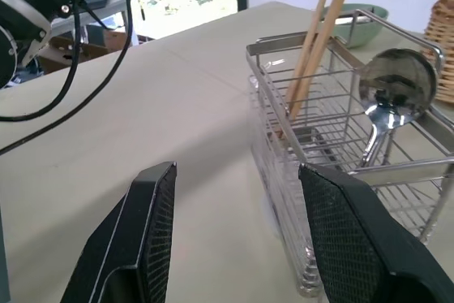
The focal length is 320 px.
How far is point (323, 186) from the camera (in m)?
0.083
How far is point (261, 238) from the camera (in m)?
0.299
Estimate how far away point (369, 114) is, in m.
0.212
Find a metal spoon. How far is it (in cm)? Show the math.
Position in the image: (399, 80)
Endpoints: (361, 79), (404, 124)
Apparent size = sqrt((404 - 361)^2 + (124 - 79)^2) = 62 px
Physical size ≈ 3.9 cm
Depth = focal length * physical size / apparent size = 320 * 3.9 / 62 = 20.1 cm
